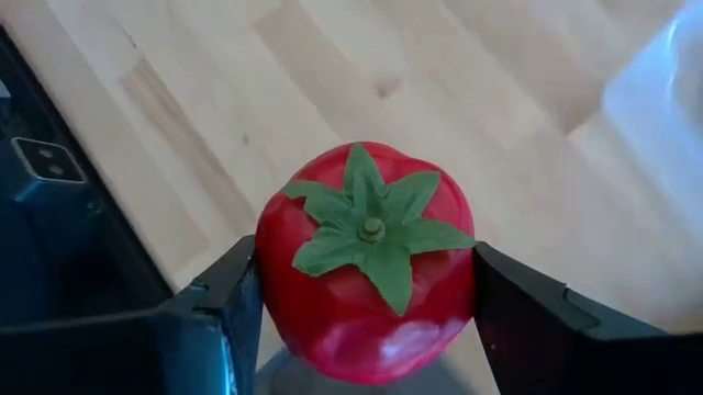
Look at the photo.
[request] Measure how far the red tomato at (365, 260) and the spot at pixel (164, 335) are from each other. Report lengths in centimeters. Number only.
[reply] 5.2
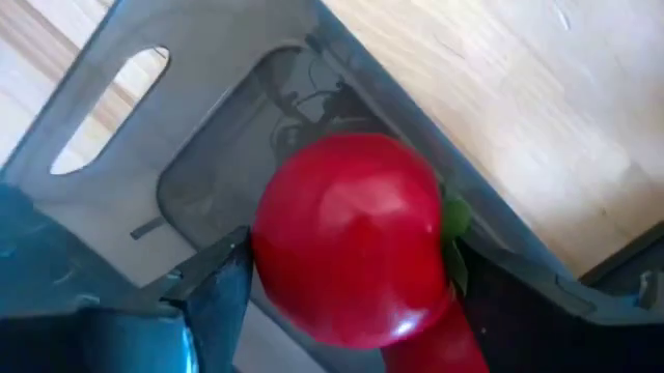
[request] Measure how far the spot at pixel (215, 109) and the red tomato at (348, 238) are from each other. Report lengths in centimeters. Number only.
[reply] 11.3
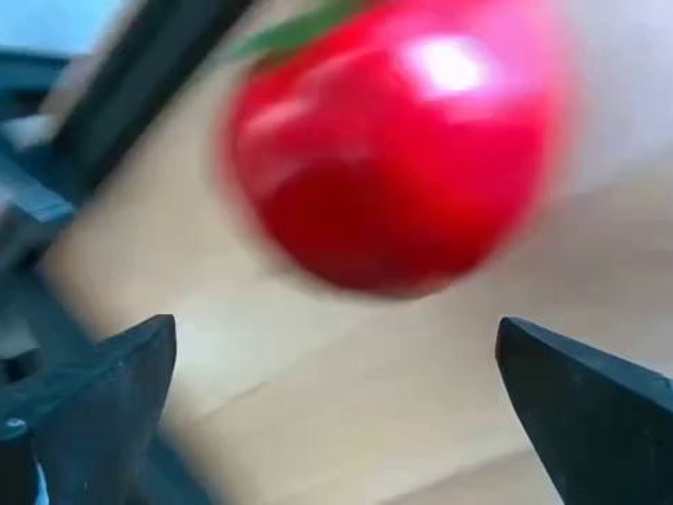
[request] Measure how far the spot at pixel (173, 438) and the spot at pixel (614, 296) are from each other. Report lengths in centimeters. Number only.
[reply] 18.8
